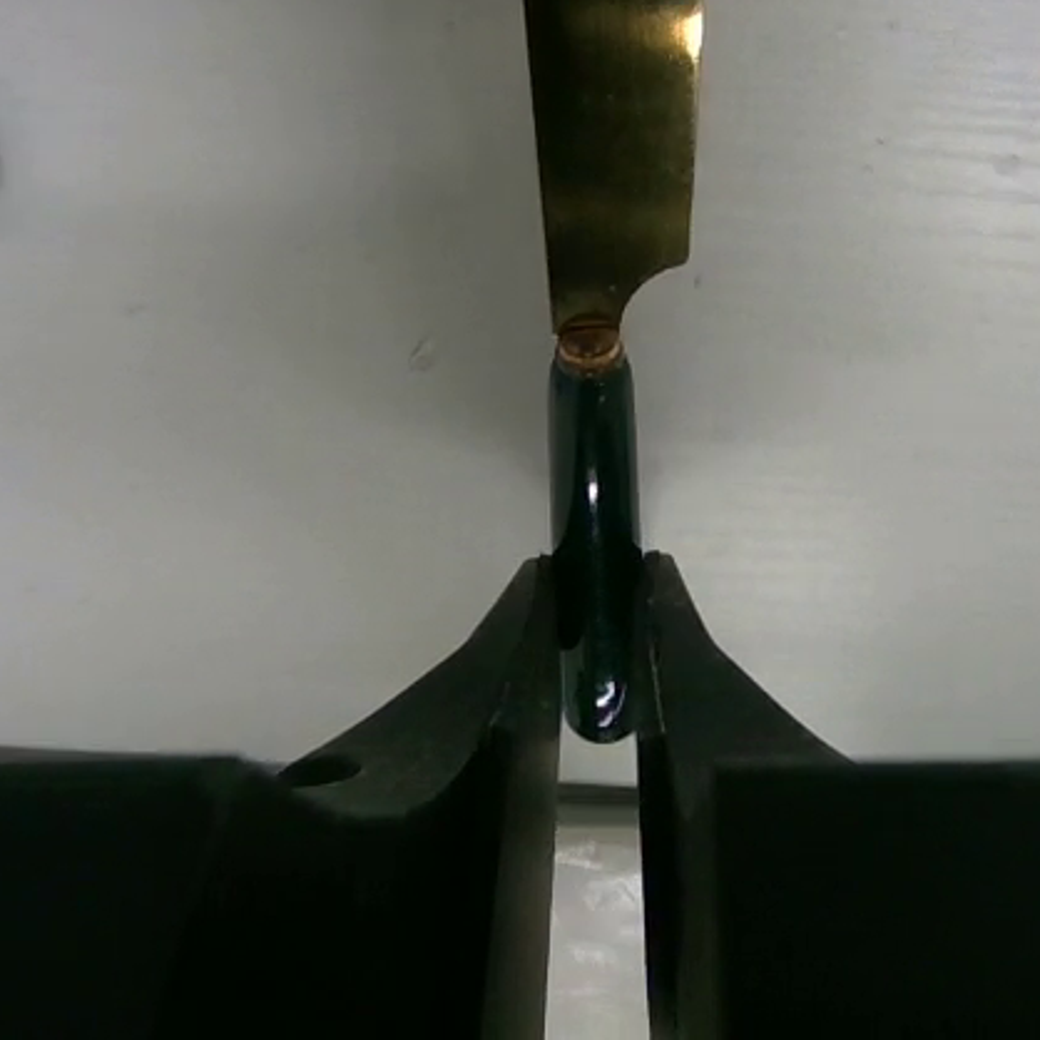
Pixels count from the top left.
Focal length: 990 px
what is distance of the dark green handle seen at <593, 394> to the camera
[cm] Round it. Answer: around 12 cm
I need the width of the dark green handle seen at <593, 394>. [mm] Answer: around 11 mm
